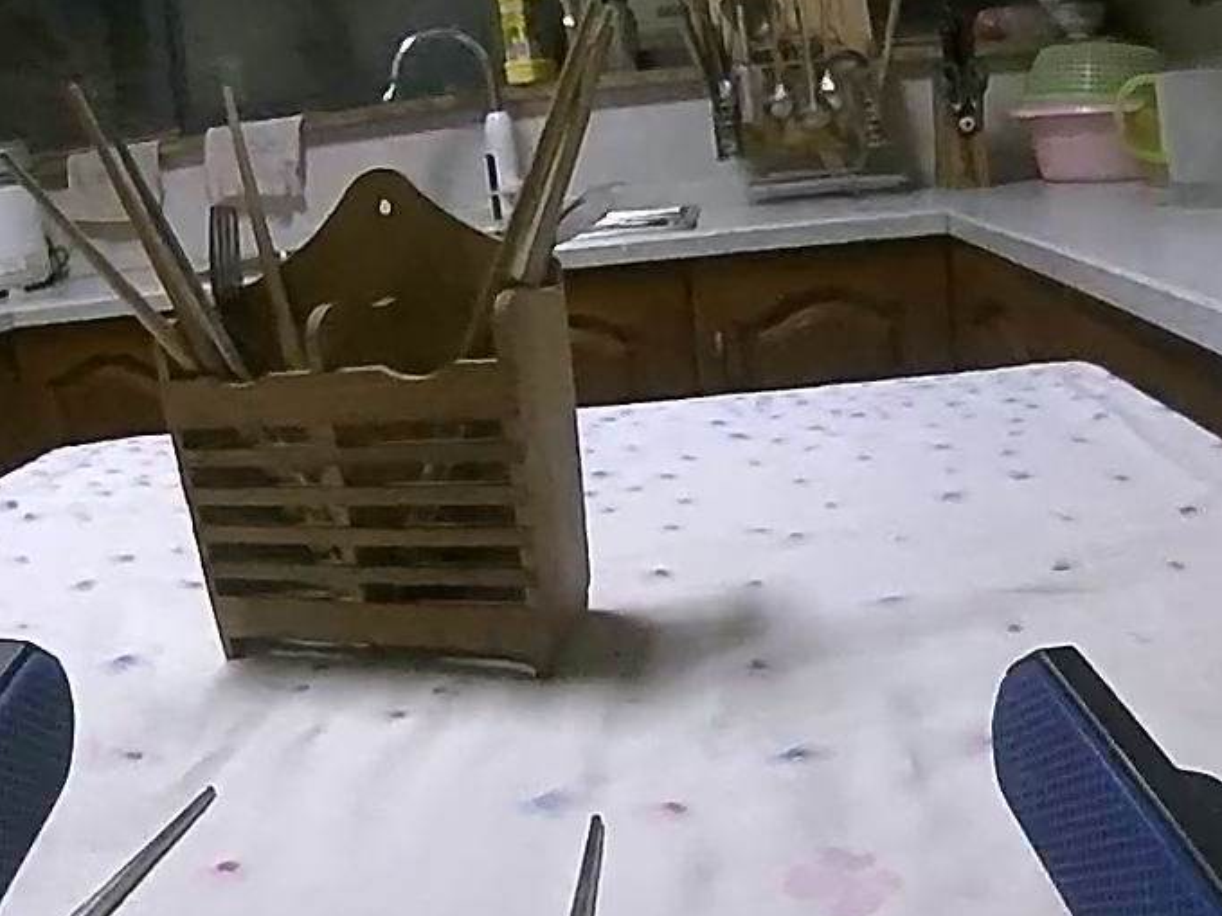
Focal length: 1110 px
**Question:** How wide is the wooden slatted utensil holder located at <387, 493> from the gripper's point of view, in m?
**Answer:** 0.154 m

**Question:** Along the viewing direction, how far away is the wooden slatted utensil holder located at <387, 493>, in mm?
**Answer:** 390 mm

